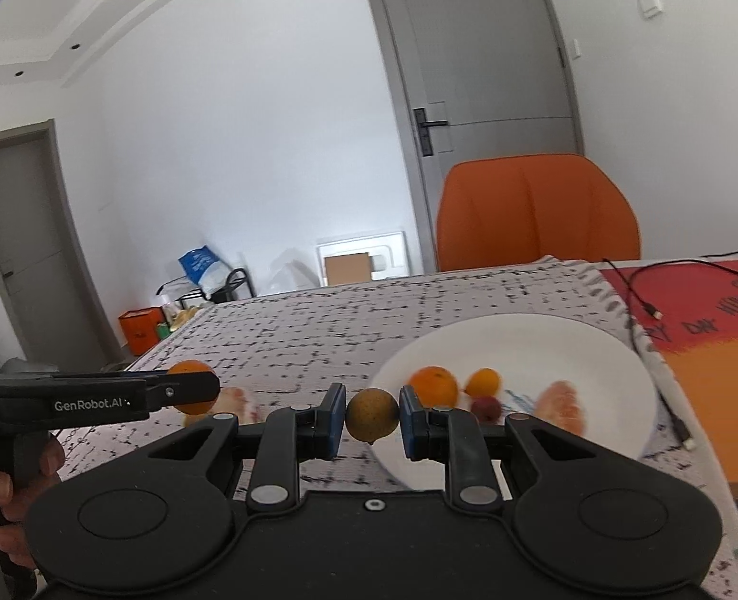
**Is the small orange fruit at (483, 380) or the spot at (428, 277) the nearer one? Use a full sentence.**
Looking at the small orange fruit at (483, 380) and the spot at (428, 277), what sits nearer the lens is the small orange fruit at (483, 380).

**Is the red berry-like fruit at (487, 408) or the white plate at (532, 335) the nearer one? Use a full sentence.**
Looking at the red berry-like fruit at (487, 408) and the white plate at (532, 335), what sits nearer the lens is the red berry-like fruit.

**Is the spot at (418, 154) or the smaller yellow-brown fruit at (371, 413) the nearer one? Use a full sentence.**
Looking at the spot at (418, 154) and the smaller yellow-brown fruit at (371, 413), what sits nearer the lens is the smaller yellow-brown fruit at (371, 413).

